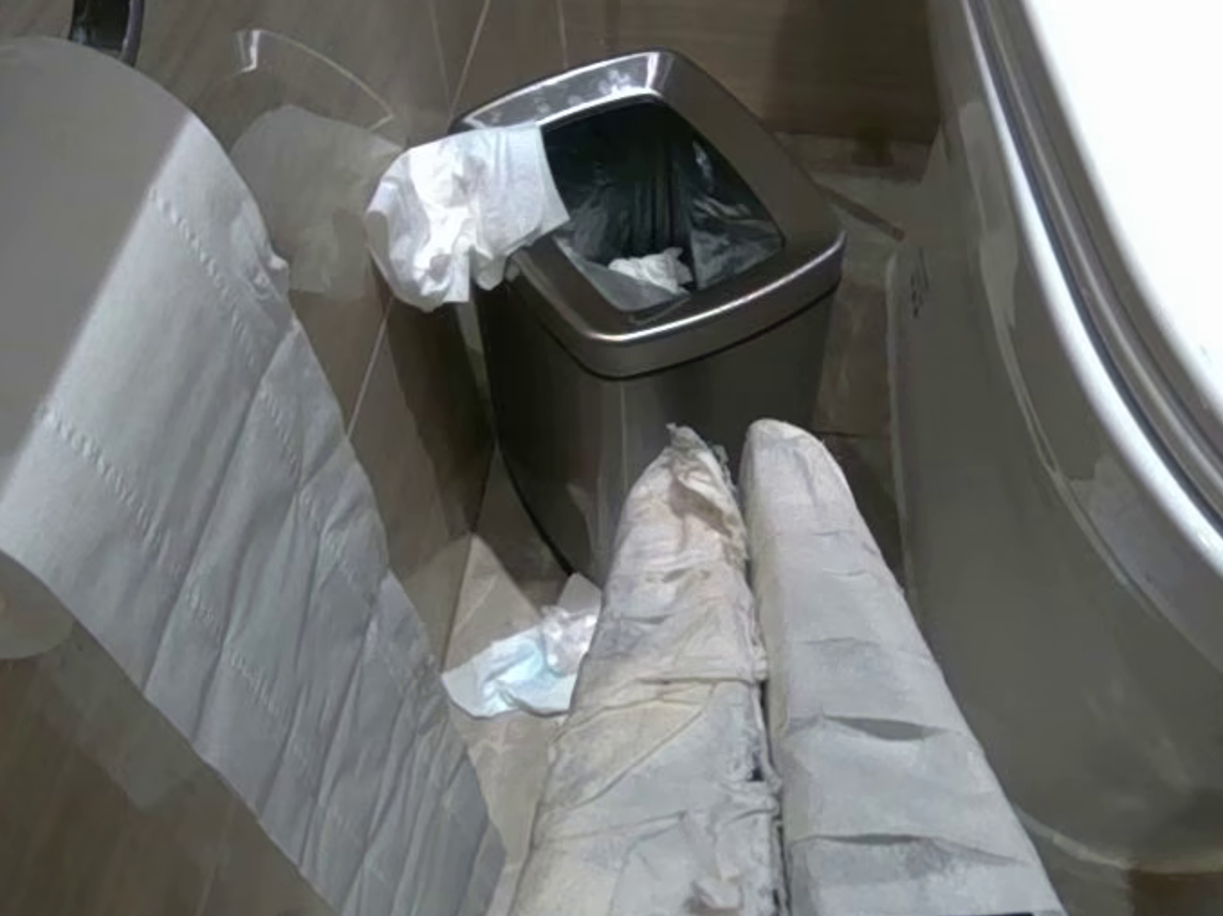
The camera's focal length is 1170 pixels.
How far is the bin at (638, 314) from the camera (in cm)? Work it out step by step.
Real size ≈ 20.2 cm
Endpoints: (483, 337), (836, 285)
Size in pixels = √((836 - 483)² + (337 - 285)²) = 357 px
Distance from the camera = focal length · real size / size in pixels = 1170 · 20.2 / 357 = 66.2 cm
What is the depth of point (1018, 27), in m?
0.480
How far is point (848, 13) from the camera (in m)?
1.009
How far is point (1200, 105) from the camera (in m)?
0.436
